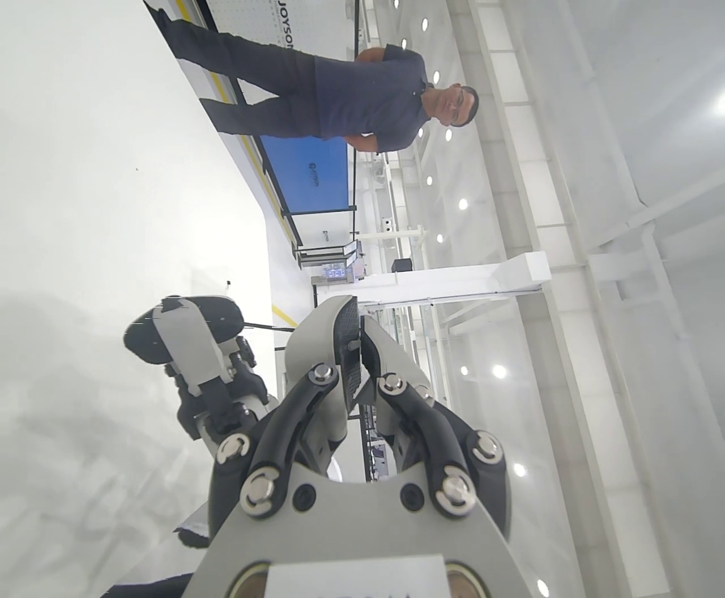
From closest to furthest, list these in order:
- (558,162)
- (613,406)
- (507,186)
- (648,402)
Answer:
(648,402) → (613,406) → (558,162) → (507,186)

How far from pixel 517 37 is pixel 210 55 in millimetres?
3769

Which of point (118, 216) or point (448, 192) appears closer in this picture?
point (118, 216)

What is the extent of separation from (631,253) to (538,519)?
300.3 cm

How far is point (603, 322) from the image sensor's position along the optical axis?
2.25 metres

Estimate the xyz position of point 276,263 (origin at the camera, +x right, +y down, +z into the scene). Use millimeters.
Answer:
(-985, -626, 3047)

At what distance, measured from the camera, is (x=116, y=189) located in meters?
0.23

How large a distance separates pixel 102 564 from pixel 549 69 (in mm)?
4154

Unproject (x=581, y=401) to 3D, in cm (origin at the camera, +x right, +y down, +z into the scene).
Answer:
(190.8, 72.5, 216.4)

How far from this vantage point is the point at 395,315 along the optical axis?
5326 mm

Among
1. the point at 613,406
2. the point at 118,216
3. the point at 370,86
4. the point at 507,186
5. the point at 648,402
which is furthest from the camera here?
the point at 507,186

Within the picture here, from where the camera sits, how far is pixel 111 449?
0.20 meters

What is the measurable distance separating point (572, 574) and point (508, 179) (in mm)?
4348

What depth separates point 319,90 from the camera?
1.07 metres

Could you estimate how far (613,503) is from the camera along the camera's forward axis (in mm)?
1958

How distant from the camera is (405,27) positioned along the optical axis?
174.36 inches

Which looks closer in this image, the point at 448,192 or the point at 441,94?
the point at 441,94

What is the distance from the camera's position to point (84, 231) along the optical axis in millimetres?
197

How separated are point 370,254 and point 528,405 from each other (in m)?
3.51

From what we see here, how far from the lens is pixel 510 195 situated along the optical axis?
3147mm

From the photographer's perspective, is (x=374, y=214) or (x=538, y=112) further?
(x=374, y=214)

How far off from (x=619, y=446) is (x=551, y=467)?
817mm

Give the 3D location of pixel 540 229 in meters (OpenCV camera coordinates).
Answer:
(1.790, -0.856, 2.507)
